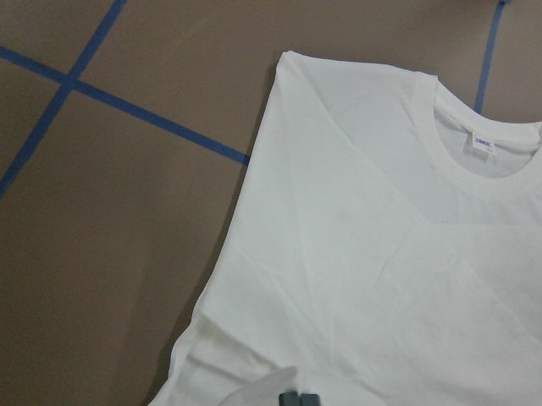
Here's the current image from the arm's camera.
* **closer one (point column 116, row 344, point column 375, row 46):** point column 116, row 344
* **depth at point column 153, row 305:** 12.6in
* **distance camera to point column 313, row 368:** 13.4in
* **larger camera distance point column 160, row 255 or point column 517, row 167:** point column 517, row 167
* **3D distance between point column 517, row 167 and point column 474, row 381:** 9.6in
